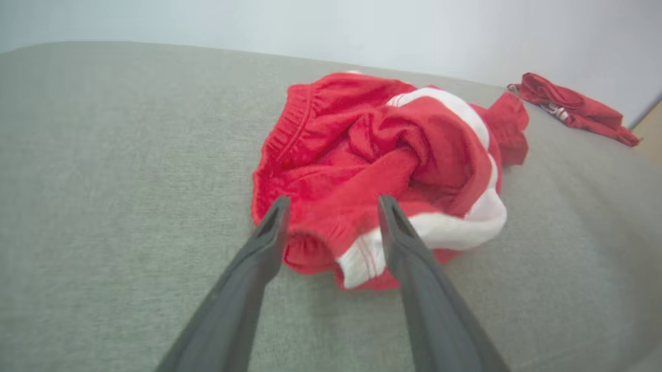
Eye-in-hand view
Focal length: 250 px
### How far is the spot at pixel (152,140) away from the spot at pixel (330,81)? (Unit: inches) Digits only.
5.9

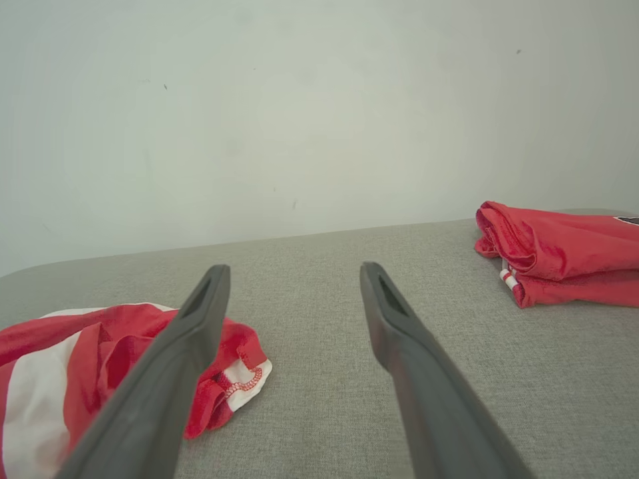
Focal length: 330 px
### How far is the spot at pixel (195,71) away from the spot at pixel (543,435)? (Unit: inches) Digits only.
25.9

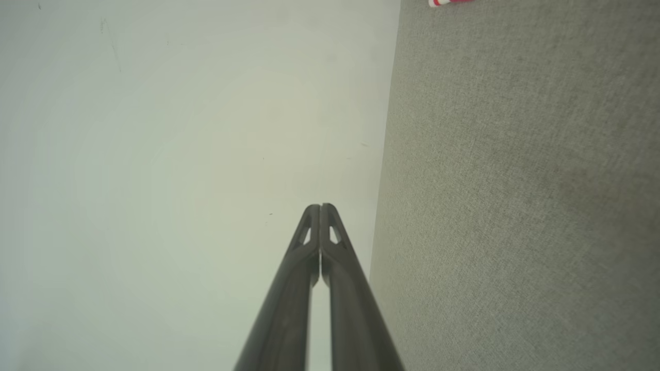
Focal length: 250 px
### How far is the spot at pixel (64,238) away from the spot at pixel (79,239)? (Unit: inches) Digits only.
1.2

